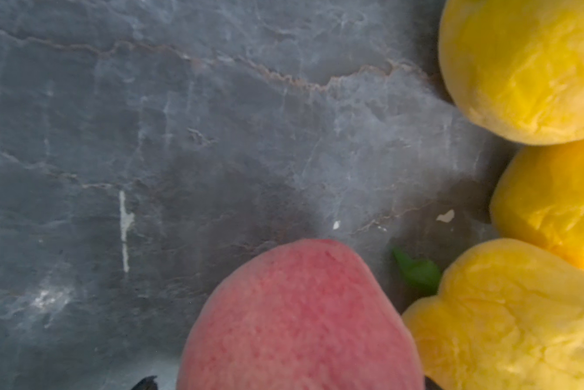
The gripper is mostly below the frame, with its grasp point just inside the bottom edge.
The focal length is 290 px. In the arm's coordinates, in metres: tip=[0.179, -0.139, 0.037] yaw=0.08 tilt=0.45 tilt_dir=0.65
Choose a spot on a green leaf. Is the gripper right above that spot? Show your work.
Green leaf: pixel (421, 271)
Going straight down, the gripper lands at: (256, 335)
Error right in the picture ≈ 0.075 m
Error up in the picture ≈ 0.020 m
Picture right, in the arm's axes = (cos(yaw), sin(yaw)) = (cos(0.08), sin(0.08)) = (0.997, 0.080)
Picture up, in the arm's axes = (-sin(yaw), cos(yaw)) = (-0.080, 0.997)
Move = error right · picture right + error up · picture up = 0.075 · (0.997, 0.080) + 0.020 · (-0.080, 0.997) = (0.073, 0.026) m
New position = tip + move = (0.179, -0.139) + (0.073, 0.026) = (0.252, -0.113) m
Distance to move = √(0.073² + 0.026²) = 0.077 m
Lined up (within 0.02 m)? 0.077 ≥ 0.02, so no
